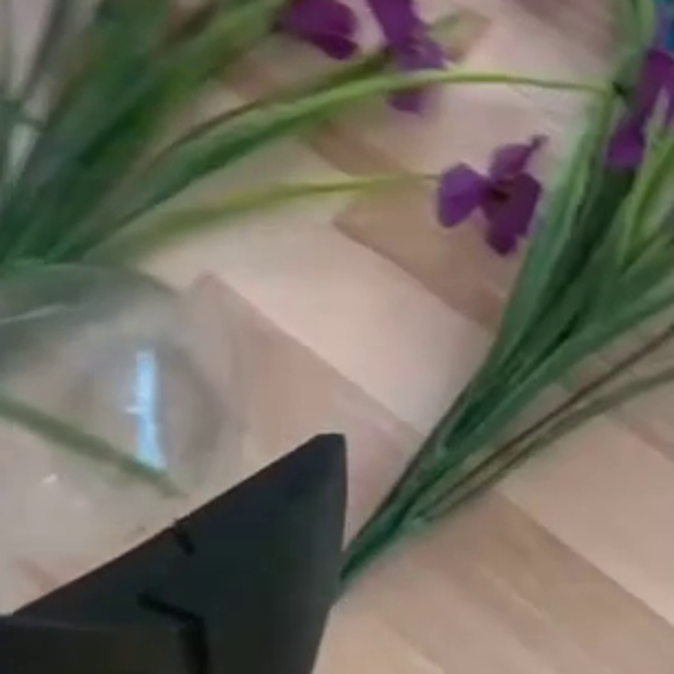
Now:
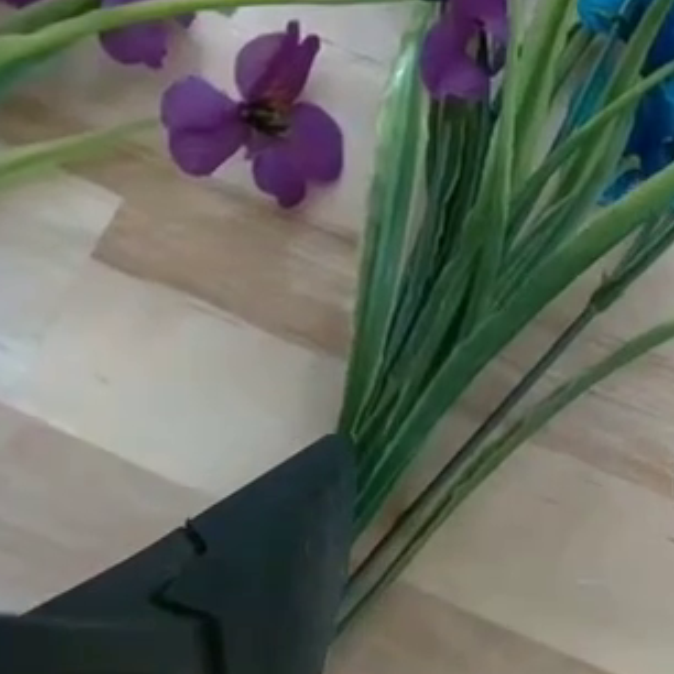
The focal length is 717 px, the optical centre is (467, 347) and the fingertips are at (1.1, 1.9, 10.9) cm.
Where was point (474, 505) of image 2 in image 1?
[557, 449]
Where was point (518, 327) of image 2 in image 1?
[615, 334]
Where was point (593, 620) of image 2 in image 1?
[629, 553]
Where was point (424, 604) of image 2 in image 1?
[508, 510]
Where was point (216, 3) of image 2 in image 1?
[468, 77]
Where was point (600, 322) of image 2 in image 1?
out of view
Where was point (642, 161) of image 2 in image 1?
out of view
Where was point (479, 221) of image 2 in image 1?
[602, 258]
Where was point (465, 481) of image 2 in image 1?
[553, 431]
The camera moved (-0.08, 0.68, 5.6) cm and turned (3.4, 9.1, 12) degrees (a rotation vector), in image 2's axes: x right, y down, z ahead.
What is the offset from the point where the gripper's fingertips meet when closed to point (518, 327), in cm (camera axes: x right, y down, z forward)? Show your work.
In image 1: (615, 334)
Lens distortion: small
Corrected for the turn = (615, 334) rotated by (-3.4, -9.1, -12) degrees = (498, 358)
Disparity in y = 358 − 327 = 31 px
Pixels from centre = 358 − 347 = 11 px
Depth = (focal length × move down − pixels from centre × move ahead) ÷ disparity = (717 × 0.68 − 11 × 5.6) ÷ 31 = (487.56 − 61.6) ÷ 31 = 425.96 ÷ 31 = 13.7 cm
Right of the camera = (x − centre x) × depth ÷ focal length = (518 − 467) × 13.7 ÷ 717 = 1.0 cm
Down from the camera = (y − centre y) × depth ÷ focal length = (327 − 347) × 13.7 ÷ 717 = -0.4 cm
Offset = (right, down, depth) − fingertips = (1.0, -0.4, 13.7) − (1.1, 1.9, 10.9) = (-0.1, -2.3, 2.8) cm
Between the fingers? no
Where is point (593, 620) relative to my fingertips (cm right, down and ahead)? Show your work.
In image 1: (629, 553)
Lens distortion: small
Corrected for the turn = (629, 553) rotated by (-3.4, -9.1, -12) degrees = (558, 567)
Disparity in y = 567 − 620 = -53 px
Pixels from centre = 567 − 347 = 220 px
Depth = (focal length × move down − pixels from centre × move ahead) ÷ disparity = (717 × 0.68 − 220 × 5.6) ÷ (-53) = (487.56 − 1232) ÷ (-53) = -744.44 ÷ (-53) = 14.0 cm
Right of the camera = (x − centre x) × depth ÷ focal length = (593 − 467) × 14.0 ÷ 717 = 2.5 cm
Down from the camera = (y − centre y) × depth ÷ focal length = (620 − 347) × 14.0 ÷ 717 = 5.3 cm
Offset = (right, down, depth) − fingertips = (2.5, 5.3, 14.0) − (1.1, 1.9, 10.9) = (1.4, 3.4, 3.1) cm
Between the fingers? no
